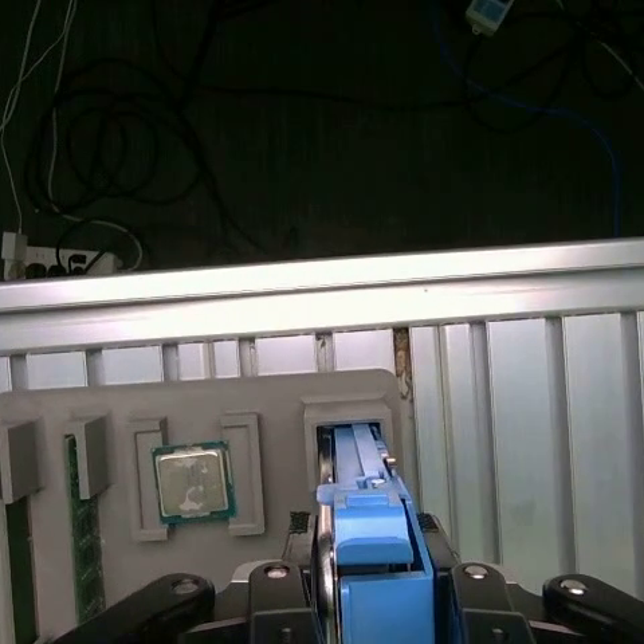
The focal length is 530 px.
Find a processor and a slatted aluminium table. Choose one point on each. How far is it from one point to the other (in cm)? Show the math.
Processor: pixel (192, 485), depth ≈ 25.5 cm
Slatted aluminium table: pixel (574, 430), depth ≈ 27.7 cm
Gap across the image ≈ 19.6 cm
Depth gap = 27.7 - 25.5 = 2.2 cm
Total distance = √(gap across the image² + depth gap²) = √(19.6² + 2.2²) = 19.7 cm
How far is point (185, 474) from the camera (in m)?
0.254
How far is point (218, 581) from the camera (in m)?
0.268
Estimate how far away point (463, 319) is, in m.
0.276
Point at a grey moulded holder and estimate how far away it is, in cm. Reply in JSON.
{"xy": [213, 395], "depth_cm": 26.7}
